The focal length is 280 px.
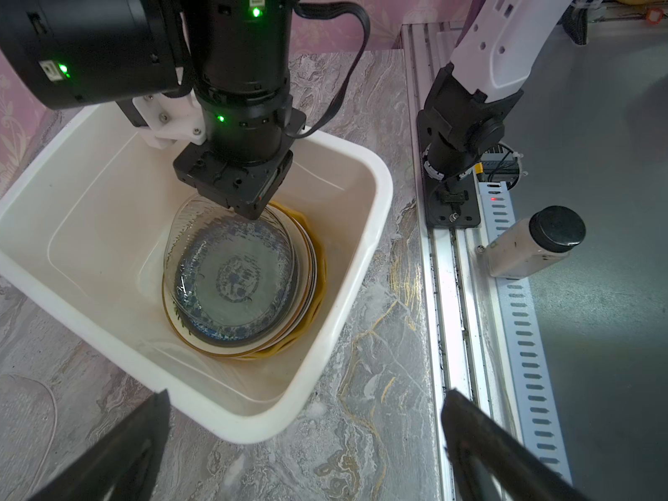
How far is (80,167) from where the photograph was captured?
10.93 inches

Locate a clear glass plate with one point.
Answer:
(211, 226)

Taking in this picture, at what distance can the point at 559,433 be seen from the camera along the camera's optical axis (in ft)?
1.091

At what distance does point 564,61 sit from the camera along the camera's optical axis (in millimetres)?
527

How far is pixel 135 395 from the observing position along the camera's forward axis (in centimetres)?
33.8

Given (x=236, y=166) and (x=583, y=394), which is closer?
(x=236, y=166)

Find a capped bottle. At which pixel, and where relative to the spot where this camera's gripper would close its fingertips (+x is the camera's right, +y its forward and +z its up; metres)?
(532, 247), offset (0.211, 0.216, 0.052)

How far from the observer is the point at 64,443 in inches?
12.51

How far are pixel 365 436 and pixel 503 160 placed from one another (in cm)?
40.9

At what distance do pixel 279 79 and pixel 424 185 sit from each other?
319 millimetres

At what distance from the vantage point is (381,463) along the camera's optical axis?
0.320 m

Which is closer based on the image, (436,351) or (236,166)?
(236,166)

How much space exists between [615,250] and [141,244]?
649 mm

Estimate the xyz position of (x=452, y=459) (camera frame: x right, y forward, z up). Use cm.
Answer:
(3.7, 9.4, -6.2)

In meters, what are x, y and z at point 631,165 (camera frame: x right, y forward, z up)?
(0.423, 0.450, 0.114)

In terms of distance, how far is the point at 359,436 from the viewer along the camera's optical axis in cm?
32.9

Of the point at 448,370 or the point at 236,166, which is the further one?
the point at 448,370

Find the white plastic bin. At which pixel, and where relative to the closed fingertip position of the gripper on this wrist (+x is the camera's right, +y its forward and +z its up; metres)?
(380, 174), offset (0.047, 0.141, 0.108)

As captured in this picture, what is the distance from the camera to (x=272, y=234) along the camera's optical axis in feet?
1.128

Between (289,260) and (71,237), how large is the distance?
24.8 cm
